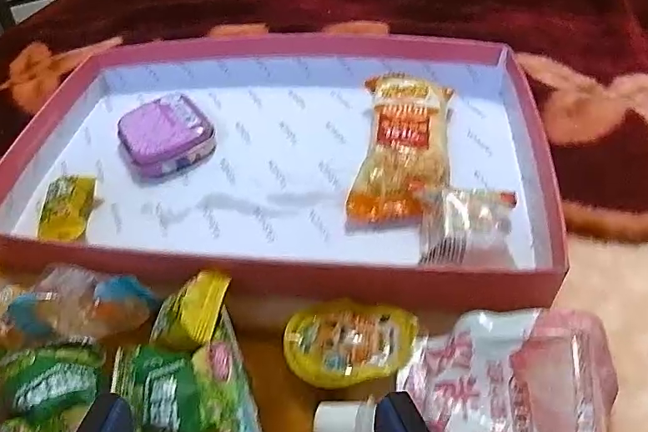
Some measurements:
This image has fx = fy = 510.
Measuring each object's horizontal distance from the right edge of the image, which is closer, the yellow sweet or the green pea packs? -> The green pea packs
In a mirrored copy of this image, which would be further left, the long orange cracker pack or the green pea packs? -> The long orange cracker pack
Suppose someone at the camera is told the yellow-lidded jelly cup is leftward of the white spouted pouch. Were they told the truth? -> Yes
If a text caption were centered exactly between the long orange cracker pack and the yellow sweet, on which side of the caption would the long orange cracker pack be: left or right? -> Right
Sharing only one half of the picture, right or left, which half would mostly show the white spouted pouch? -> Right
